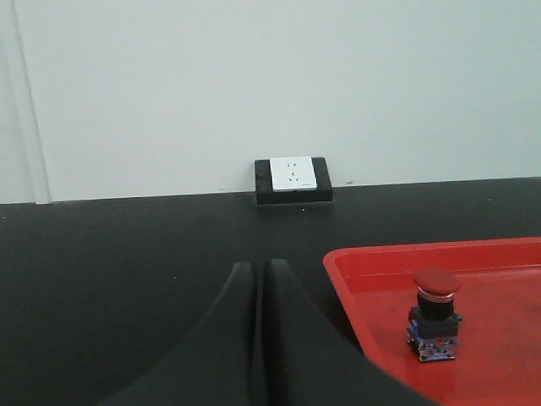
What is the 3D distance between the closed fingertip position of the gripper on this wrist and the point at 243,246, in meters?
0.51

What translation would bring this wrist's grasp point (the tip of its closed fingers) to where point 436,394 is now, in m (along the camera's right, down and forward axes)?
(0.140, 0.140, 0.220)

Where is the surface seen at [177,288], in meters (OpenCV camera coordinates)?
(-0.106, 0.130, 0.520)

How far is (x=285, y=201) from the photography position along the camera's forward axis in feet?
2.62

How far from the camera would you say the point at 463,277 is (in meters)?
0.51

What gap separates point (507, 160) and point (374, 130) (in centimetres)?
30.3

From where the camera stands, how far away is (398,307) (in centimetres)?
45.7

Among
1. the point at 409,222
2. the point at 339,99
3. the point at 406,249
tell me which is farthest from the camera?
the point at 339,99

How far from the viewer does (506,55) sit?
33.04 inches

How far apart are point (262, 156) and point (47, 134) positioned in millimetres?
428

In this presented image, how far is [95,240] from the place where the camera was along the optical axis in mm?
675

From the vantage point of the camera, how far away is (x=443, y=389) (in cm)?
34.5

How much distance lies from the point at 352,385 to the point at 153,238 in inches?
25.23

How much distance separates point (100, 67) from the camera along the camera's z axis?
800 millimetres

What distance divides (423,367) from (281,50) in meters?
0.62

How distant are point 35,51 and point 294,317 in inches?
34.16

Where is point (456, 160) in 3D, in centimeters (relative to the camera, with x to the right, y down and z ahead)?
(41.3, -5.1, 89.8)

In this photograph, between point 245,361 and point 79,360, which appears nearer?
point 245,361

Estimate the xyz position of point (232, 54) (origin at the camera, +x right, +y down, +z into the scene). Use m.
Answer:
(-0.057, -0.250, 0.808)

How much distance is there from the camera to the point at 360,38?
2.667ft

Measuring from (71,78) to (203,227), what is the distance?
15.59 inches

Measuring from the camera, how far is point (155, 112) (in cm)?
83.1

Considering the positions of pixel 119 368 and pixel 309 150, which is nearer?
pixel 119 368

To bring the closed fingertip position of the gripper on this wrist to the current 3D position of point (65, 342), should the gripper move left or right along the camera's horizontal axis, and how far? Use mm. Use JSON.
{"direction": "left", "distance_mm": 200}

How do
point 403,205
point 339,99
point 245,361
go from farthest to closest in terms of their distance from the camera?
point 339,99 > point 403,205 > point 245,361

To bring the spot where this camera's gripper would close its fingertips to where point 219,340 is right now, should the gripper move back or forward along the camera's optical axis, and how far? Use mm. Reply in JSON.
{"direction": "back", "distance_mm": 43}

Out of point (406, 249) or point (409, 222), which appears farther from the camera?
point (409, 222)
